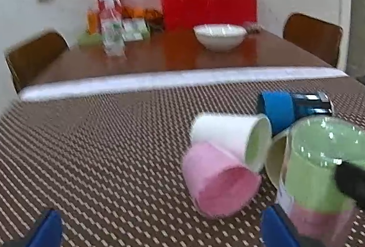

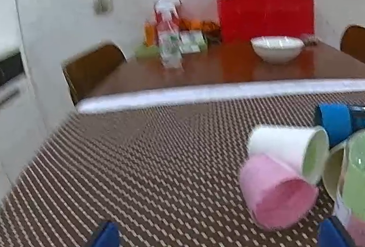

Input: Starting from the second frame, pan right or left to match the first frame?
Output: Right
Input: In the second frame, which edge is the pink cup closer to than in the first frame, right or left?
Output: Right
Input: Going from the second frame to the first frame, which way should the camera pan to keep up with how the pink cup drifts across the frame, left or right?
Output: Left
